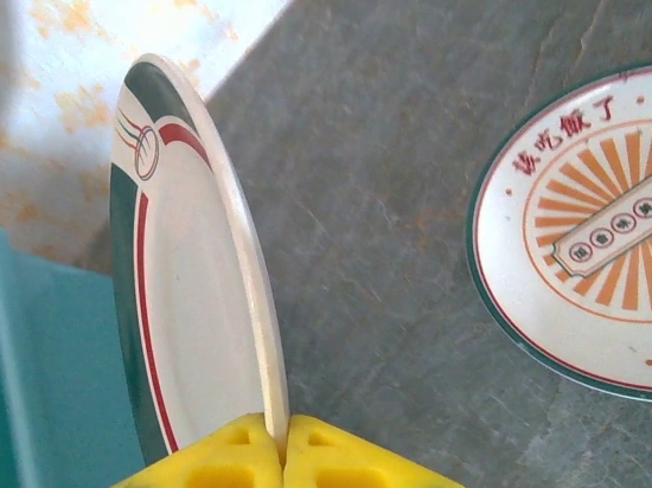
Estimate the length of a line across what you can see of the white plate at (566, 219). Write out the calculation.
Physical size: about 16.3 cm
Edge pixels: (565, 95), (565, 374)
Size in pixels = 374 - 95 = 279 px
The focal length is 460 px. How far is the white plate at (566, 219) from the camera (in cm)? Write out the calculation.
Distance = focal length * physical size / size in pixels = 460 * 16.3 / 279 = 26.9 cm
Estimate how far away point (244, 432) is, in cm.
8.2
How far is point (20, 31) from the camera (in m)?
0.371
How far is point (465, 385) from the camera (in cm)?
29.1
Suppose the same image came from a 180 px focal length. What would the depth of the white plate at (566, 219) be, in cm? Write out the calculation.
Distance = focal length * physical size / size in pixels = 180 * 16.3 / 279 = 10.5 cm
